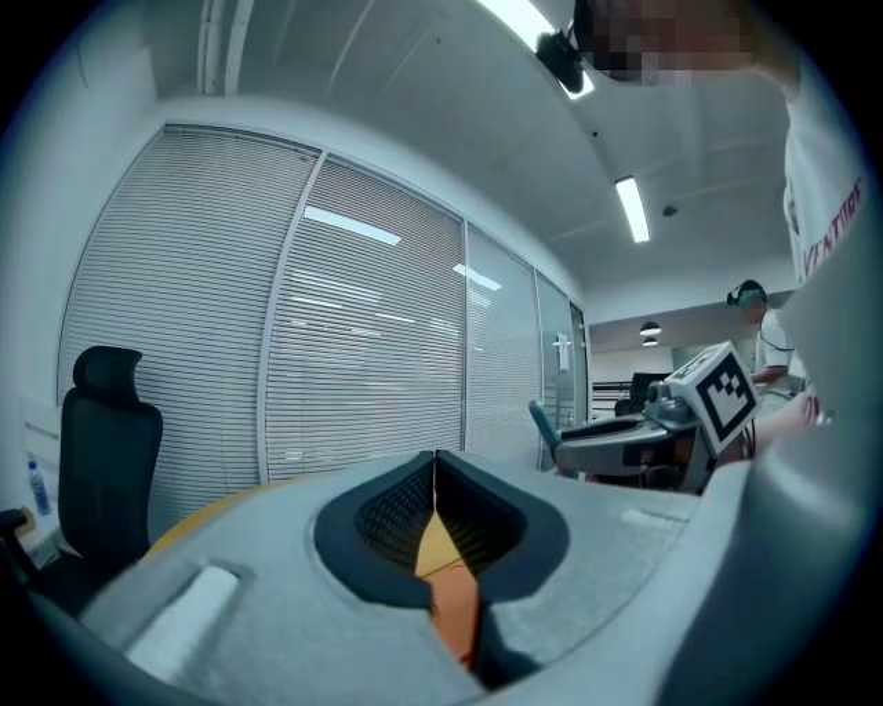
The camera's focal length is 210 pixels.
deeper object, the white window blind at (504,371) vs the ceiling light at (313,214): white window blind
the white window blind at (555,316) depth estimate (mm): 2440
